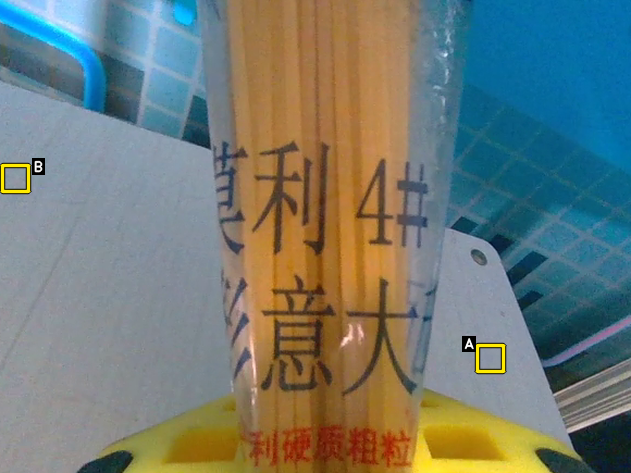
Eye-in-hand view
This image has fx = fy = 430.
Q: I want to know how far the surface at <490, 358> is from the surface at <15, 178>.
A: ~22.9 centimetres
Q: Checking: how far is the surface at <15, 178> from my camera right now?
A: ~17.0 centimetres
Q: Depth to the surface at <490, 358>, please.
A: ~21.4 centimetres
